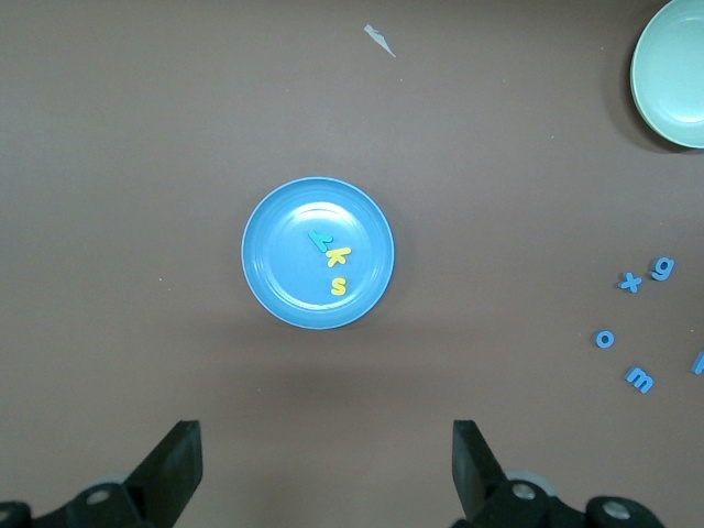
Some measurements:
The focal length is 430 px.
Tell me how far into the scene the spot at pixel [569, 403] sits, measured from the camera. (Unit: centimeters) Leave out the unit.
60.9
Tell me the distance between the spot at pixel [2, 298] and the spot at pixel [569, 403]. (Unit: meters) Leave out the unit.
0.799
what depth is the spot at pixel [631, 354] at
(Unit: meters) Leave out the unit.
0.605
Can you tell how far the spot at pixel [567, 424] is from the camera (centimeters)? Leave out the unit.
61.2
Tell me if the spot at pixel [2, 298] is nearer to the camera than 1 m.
yes
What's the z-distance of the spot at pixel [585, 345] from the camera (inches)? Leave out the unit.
23.7
